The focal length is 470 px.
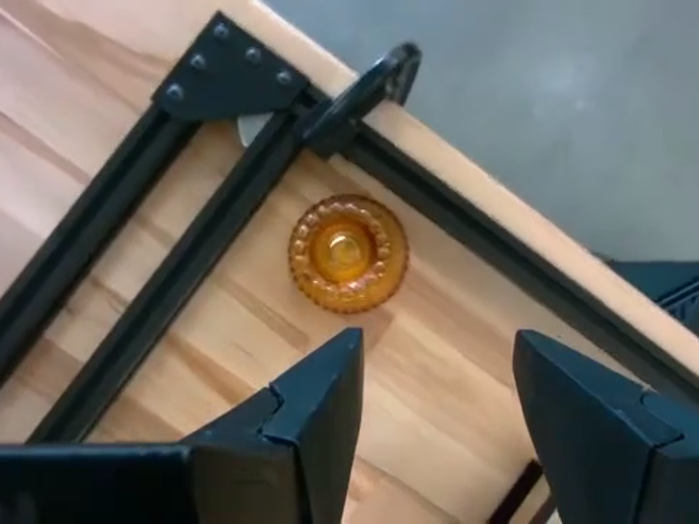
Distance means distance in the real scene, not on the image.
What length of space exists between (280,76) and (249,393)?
17.8 cm

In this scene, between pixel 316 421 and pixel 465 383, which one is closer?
pixel 316 421

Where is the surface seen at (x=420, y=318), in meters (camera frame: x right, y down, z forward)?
(0.042, 0.033, 0.277)

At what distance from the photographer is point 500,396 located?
0.900 ft

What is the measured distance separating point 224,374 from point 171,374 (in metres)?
0.03

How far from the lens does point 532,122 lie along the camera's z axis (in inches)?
43.16

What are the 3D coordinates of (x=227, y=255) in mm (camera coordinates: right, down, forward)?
(-69, -4, 281)

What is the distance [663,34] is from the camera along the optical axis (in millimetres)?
1096

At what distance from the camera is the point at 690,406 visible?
26.4 cm

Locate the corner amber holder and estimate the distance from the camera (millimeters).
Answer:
[348,251], 271 millimeters

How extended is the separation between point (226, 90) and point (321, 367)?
8.36 inches

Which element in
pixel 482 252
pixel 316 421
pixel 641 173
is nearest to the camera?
pixel 316 421

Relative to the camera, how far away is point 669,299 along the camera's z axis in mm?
672

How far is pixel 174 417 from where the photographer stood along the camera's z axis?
282mm

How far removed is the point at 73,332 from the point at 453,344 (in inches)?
8.55

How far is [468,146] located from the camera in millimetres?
1097

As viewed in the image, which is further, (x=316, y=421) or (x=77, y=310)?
(x=77, y=310)

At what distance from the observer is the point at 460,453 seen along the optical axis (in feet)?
0.90
